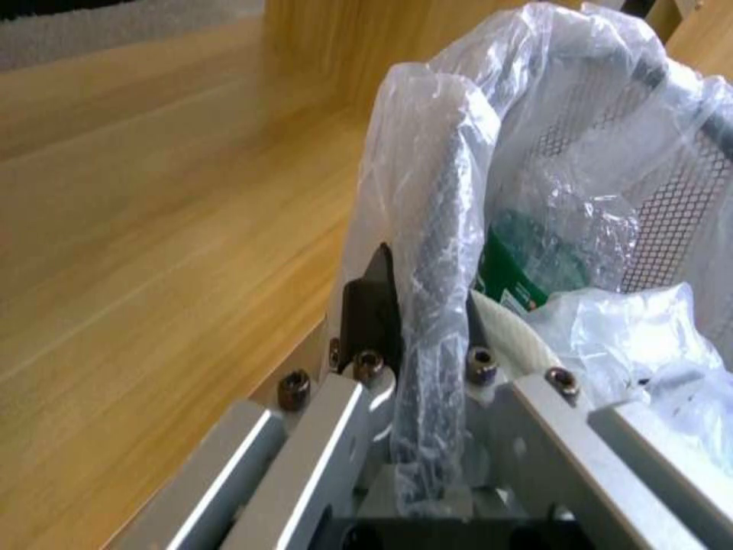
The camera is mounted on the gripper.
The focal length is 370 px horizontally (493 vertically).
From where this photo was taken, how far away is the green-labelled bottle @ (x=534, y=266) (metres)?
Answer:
0.187 metres
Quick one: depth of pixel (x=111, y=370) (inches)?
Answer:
11.7 inches
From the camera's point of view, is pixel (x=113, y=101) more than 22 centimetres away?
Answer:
yes
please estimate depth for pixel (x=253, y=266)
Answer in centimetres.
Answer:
38.4 centimetres
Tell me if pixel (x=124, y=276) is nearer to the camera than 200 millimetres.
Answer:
no
